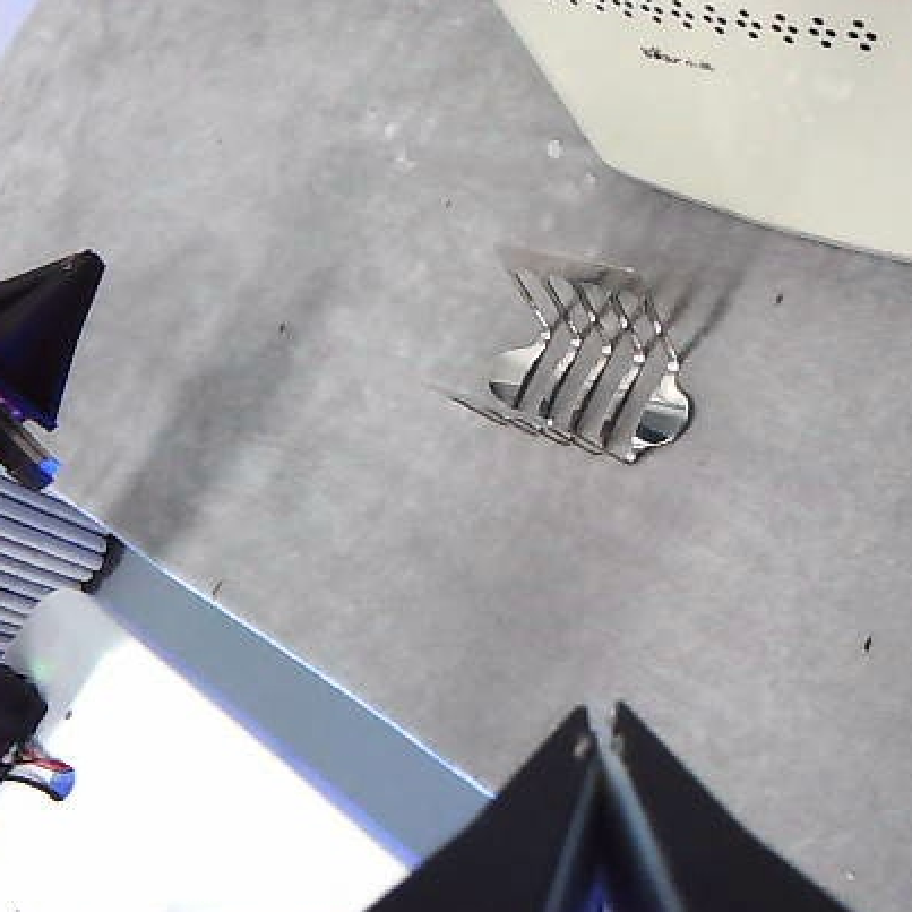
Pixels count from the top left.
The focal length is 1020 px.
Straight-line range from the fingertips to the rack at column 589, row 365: 391 mm.
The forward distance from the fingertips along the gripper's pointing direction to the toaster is 254 mm.
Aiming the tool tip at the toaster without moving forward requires 88 mm to the right and 87 mm up.
